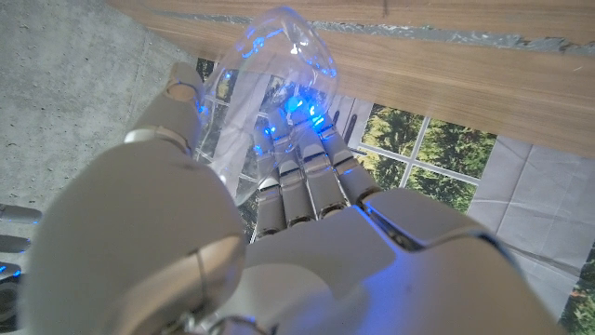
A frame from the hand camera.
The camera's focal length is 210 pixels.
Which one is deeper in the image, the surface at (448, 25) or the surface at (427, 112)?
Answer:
the surface at (427, 112)
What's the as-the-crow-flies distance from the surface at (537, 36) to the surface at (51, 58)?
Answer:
around 35.1 inches
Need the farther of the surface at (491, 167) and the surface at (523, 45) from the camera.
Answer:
the surface at (491, 167)
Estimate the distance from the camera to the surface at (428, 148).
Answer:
around 16.7 inches
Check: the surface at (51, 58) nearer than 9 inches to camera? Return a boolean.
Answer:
false
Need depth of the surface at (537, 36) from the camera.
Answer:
around 6.4 inches
